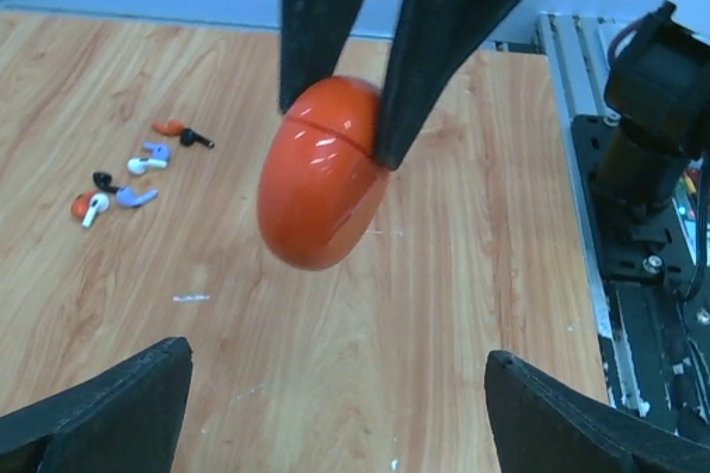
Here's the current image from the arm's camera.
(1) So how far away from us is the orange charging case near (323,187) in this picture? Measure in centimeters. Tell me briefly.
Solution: Estimated at 12.1 centimetres.
